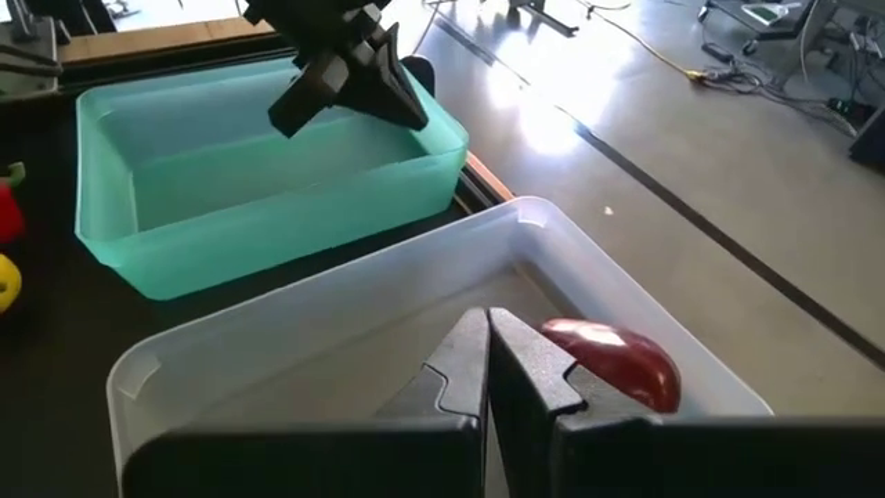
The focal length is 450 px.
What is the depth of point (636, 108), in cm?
229.7
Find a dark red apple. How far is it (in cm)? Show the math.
Location: (613, 352)
Endpoints: (563, 320), (681, 394)
Size in the image = √((681 - 563)² + (394 - 320)²) = 139 px
True size ≈ 6.7 cm
Distance = focal length × true size / size in the image = 450 × 6.7 / 139 = 21.7 cm
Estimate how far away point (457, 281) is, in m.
0.312
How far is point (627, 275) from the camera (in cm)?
25.7
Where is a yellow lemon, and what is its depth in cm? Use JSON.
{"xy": [10, 277], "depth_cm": 27.4}
